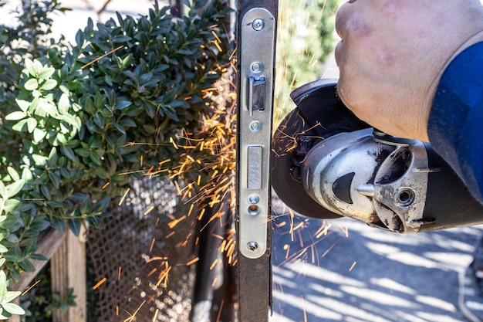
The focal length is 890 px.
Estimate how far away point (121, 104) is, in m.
0.876
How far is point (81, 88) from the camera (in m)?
0.875
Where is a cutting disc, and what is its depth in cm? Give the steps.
Pixel: (312, 129)
Edges: (288, 206), (326, 81)
Size in pixels = √((326 − 288)² + (206 − 81)²) = 131 px
Real size ≈ 12.0 cm
Depth = focal length × real size ÷ size in pixels = 890 × 12.0 ÷ 131 = 81.5 cm
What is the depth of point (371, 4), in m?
0.656
